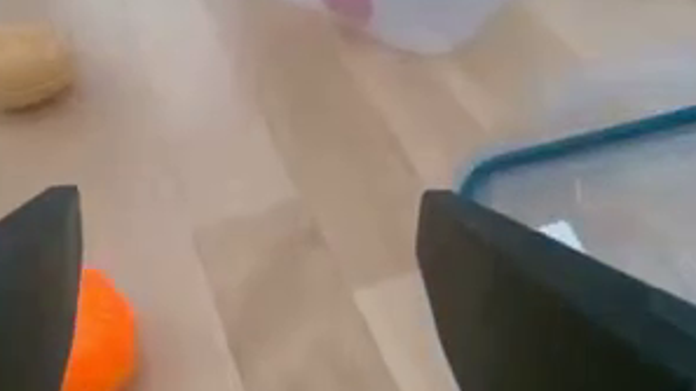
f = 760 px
In this photo, of pixel <350, 244> and pixel <69, 99>, the one closer to the camera is pixel <350, 244>.
Of pixel <385, 26> and pixel <41, 310>, the one sitting further away is pixel <385, 26>.
Pixel <29, 64> sits 33.1 centimetres from the camera.
Looking through the camera, pixel <148, 225> is about 30.6 centimetres away.
The camera is separated from pixel <205, 167> by 32.5 centimetres.
